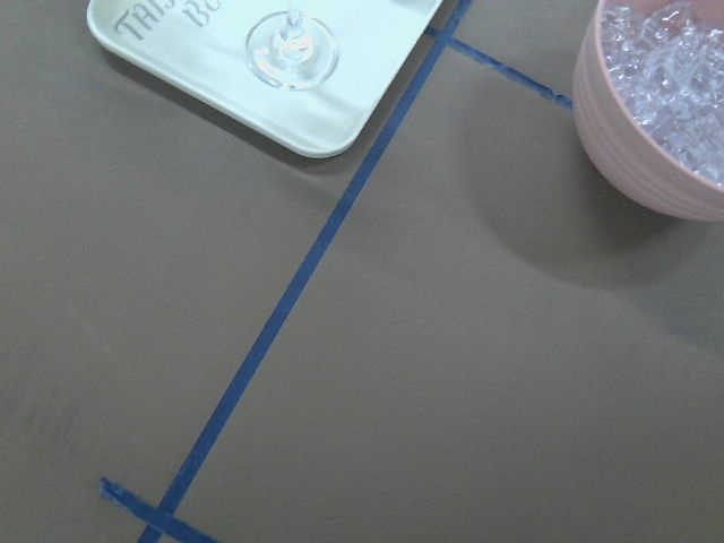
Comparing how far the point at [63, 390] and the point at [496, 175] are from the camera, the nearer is the point at [63, 390].
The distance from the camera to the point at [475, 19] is 0.445m.
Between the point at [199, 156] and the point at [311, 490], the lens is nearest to the point at [311, 490].
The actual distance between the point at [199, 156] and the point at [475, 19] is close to 0.259m.
